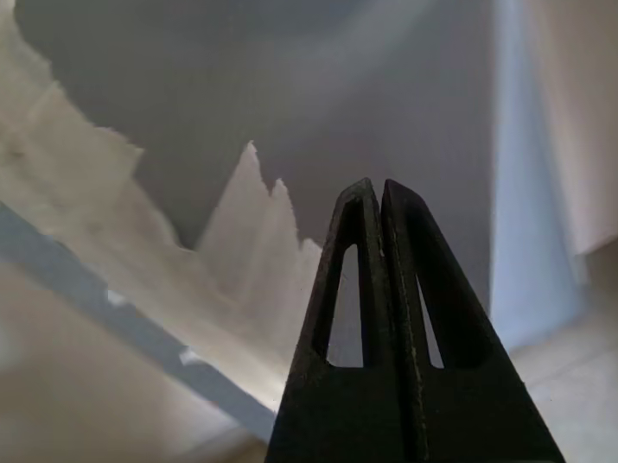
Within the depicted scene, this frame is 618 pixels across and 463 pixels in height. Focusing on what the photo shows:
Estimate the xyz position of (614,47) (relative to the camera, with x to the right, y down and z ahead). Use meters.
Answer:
(0.458, -0.277, 0.806)

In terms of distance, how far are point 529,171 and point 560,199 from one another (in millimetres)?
104

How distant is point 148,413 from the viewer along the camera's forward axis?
114.0cm

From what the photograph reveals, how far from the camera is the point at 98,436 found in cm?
115.6

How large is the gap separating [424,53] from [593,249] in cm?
69.6

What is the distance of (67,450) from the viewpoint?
1163 mm

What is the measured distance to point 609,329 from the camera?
3.647 feet

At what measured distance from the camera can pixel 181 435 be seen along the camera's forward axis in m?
1.218

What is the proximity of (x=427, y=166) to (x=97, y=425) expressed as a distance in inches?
32.76

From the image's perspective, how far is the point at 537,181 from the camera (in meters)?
0.842

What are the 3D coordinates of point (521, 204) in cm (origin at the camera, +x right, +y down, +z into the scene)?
(33.5, -4.4, 86.5)

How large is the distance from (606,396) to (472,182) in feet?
1.825

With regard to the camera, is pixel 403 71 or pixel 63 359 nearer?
pixel 403 71

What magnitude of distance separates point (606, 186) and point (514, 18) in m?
0.496

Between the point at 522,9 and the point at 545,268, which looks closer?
the point at 522,9

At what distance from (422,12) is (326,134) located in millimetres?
182

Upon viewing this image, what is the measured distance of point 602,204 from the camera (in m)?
1.037

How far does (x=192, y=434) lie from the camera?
1.229m

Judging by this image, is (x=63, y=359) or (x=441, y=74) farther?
(x=63, y=359)

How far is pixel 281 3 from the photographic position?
0.587 m

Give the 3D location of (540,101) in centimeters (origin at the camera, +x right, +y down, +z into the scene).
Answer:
(31.9, -18.0, 74.9)
